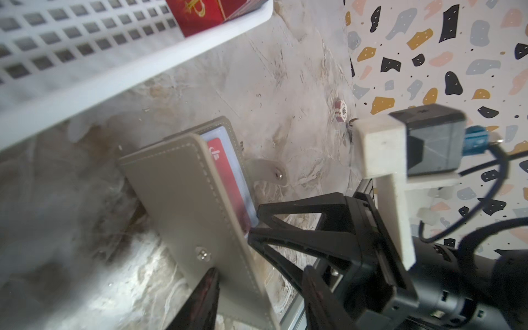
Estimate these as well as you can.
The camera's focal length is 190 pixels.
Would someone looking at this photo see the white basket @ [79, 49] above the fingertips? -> yes
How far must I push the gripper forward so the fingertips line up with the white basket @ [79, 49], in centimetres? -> ~5.1 centimetres
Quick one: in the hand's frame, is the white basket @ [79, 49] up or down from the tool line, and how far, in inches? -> up 3.8 inches
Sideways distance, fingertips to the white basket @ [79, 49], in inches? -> left 3.7 inches
